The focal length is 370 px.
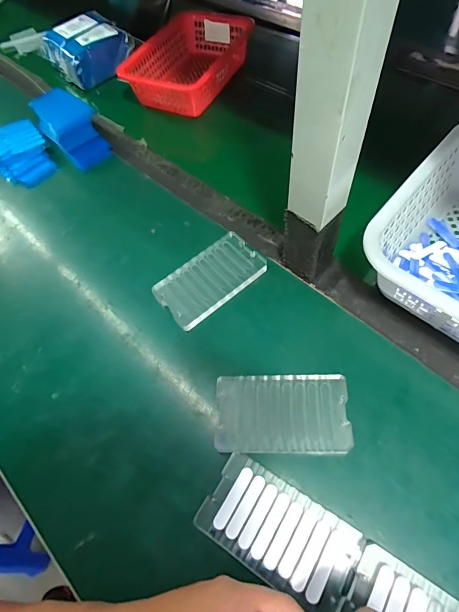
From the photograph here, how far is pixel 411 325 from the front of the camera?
1.253ft

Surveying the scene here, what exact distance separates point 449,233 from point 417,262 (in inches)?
2.70

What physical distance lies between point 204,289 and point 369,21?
0.282 metres

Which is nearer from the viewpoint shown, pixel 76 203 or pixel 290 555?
pixel 290 555

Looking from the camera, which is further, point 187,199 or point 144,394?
point 187,199

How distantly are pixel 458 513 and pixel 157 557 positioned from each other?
0.247m

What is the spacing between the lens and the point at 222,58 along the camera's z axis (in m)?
0.584

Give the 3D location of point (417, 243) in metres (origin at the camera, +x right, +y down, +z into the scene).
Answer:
(0.221, -0.074, 0.425)

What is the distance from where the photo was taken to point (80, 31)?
67.6 centimetres

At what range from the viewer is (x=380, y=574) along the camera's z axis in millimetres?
279

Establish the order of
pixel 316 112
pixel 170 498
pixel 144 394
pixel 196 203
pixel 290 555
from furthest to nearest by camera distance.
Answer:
pixel 196 203 → pixel 144 394 → pixel 170 498 → pixel 290 555 → pixel 316 112

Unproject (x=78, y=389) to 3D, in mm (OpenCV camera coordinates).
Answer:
(-157, 87, 389)

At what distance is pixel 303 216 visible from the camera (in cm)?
33.6

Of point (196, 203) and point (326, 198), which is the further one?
point (196, 203)

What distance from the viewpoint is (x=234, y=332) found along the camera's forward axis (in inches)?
15.84

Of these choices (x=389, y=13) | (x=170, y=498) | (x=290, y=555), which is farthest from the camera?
(x=170, y=498)

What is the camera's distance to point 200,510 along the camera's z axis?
31.3 cm

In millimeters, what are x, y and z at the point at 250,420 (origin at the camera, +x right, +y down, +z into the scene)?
(20, 106, 341)

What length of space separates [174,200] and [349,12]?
33.8 cm

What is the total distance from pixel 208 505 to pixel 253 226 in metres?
0.313

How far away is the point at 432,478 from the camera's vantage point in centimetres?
31.2

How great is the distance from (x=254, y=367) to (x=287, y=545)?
15.4 centimetres

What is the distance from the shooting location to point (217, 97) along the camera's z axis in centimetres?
63.7
